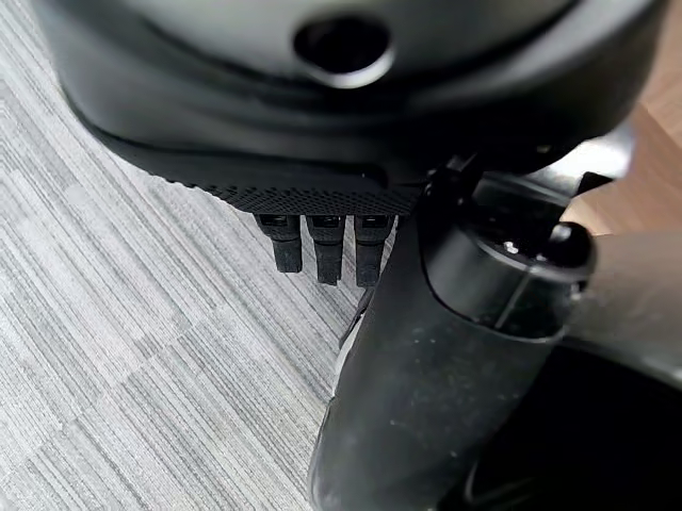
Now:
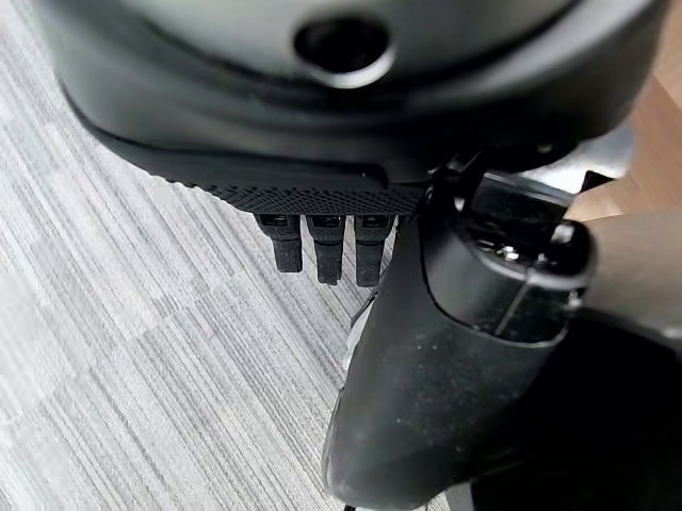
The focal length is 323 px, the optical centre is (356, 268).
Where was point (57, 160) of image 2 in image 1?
[25, 207]
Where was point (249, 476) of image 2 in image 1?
out of view
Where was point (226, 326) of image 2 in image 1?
[212, 360]
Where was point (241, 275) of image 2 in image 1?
[223, 307]
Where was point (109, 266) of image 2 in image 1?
[86, 311]
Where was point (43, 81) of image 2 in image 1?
[5, 129]
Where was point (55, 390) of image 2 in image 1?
[42, 444]
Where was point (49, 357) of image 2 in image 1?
[33, 410]
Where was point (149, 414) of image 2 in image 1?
[141, 460]
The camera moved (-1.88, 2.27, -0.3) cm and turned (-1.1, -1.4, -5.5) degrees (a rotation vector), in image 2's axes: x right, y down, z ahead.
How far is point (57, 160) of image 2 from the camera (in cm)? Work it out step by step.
Match in image 1: (25, 207)
Lens distortion: small
With the camera's turn undone = (25, 207) rotated by (1.1, 1.4, 5.5) degrees = (47, 172)
Shift in y = 172 − 160 = 12 px
Pixels from centre = 172 − 268 = -96 px
Depth = (focal length × move down − pixels from centre × move ahead) / shift = (323 × 2.27 − (-96) × (-0.3)) / 12 = (733.21 − 28.8) / 12 = 704.41 / 12 = 58.7 cm
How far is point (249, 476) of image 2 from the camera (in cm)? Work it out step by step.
Match in image 1: out of view, so can't triangulate
Depth by eye ≈ 54.1 cm
